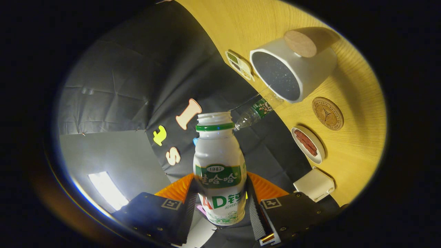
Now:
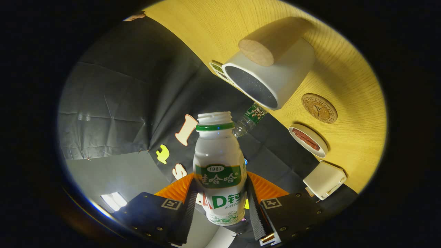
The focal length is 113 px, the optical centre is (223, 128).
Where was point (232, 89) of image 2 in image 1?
[240, 80]
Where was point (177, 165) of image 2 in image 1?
[172, 148]
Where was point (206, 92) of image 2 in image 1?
[215, 79]
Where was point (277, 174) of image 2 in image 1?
[269, 173]
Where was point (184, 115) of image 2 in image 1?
[188, 99]
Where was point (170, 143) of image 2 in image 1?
[169, 125]
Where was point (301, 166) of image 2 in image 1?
[294, 169]
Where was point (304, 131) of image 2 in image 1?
[306, 134]
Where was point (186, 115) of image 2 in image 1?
[191, 100]
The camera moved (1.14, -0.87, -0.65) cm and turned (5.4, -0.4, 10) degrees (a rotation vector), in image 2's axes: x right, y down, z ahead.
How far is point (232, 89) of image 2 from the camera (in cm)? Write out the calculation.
In image 1: (240, 80)
Lens distortion: too large to triangulate
Estimated depth ~ 77.1 cm
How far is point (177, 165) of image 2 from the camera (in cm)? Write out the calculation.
In image 1: (172, 148)
Lens distortion: too large to triangulate
Estimated depth ~ 99.7 cm
